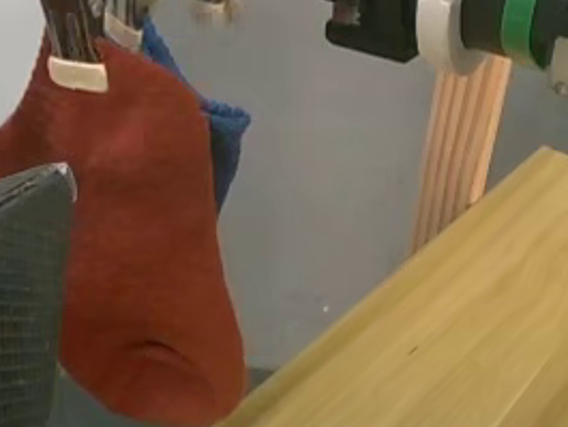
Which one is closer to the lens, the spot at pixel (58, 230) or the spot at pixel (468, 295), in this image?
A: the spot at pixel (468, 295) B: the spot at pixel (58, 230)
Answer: B
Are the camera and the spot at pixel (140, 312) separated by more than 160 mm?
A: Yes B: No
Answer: A
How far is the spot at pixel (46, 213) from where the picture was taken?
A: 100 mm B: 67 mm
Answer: A
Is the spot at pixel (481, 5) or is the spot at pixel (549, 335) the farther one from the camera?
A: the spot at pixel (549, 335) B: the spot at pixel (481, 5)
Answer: A
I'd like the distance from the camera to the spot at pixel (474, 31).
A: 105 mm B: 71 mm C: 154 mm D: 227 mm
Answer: D
